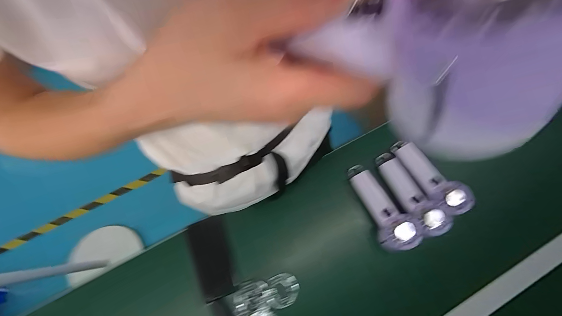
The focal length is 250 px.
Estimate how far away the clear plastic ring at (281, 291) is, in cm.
50.0
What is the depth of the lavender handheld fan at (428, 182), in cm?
52.6
